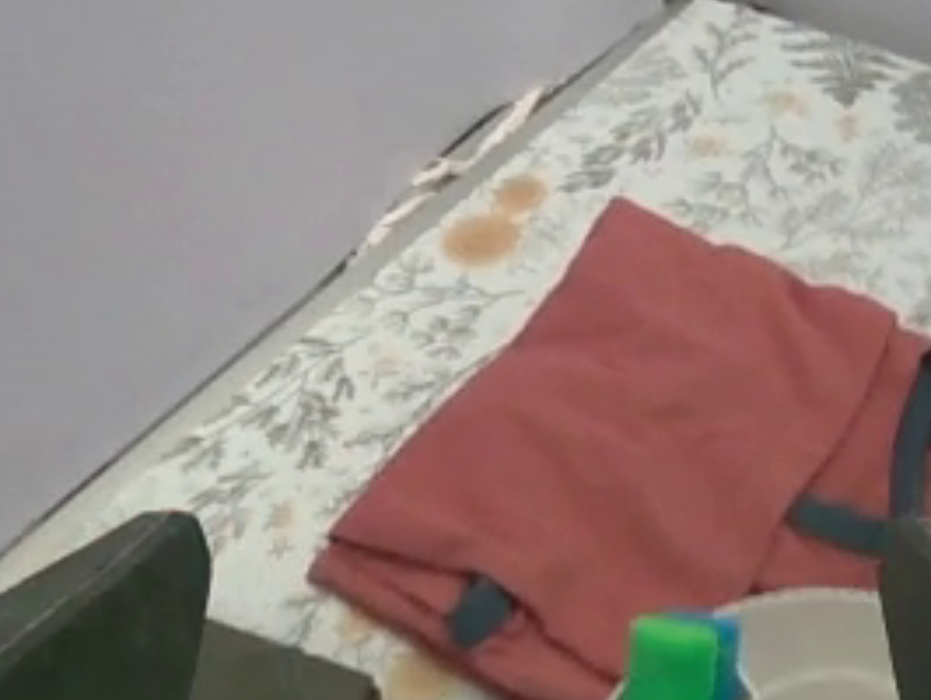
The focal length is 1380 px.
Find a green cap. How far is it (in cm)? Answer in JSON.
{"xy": [670, 649], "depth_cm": 39.4}
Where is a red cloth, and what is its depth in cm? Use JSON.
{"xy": [617, 470], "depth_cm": 55.8}
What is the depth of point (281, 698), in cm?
49.6
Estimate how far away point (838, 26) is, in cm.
85.5
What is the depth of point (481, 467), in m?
0.563
